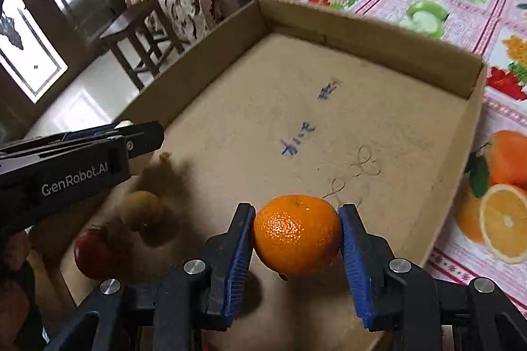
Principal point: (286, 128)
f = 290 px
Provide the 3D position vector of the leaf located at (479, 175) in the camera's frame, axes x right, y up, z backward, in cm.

(11.2, -2.3, -14.9)

